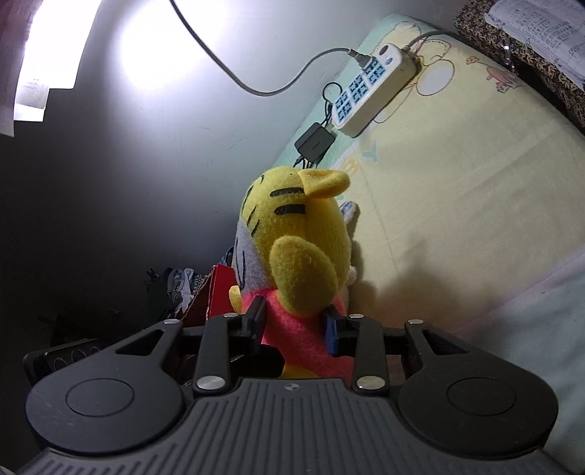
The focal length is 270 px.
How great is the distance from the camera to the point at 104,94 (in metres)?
0.533

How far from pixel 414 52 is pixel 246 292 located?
41.2 centimetres

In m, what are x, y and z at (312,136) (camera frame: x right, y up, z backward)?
(0.034, 0.178, -0.461)

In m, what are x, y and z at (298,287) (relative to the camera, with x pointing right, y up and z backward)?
(0.002, -0.021, -0.112)

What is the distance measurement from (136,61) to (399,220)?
68.0 centimetres

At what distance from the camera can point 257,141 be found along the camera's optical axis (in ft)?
2.314

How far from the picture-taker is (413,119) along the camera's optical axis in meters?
0.294

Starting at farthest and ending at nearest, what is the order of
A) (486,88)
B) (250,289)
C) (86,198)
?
(86,198), (486,88), (250,289)

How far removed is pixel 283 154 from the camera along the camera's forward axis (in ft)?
2.323

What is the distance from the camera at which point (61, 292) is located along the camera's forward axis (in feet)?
4.897

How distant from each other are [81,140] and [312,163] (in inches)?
29.07

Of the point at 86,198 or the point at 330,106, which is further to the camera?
the point at 86,198

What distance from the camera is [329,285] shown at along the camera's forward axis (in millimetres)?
115

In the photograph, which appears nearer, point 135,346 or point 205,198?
point 135,346

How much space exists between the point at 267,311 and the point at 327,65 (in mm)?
608

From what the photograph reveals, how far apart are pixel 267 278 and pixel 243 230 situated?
0.029m

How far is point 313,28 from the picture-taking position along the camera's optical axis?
468mm

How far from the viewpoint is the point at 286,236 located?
0.399 ft

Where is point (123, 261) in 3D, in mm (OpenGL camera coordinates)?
(-840, -119, -1157)

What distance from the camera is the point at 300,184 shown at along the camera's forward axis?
0.137 metres

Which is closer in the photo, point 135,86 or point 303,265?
point 303,265

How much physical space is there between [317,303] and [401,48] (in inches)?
17.19

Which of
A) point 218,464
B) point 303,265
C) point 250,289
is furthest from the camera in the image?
point 250,289
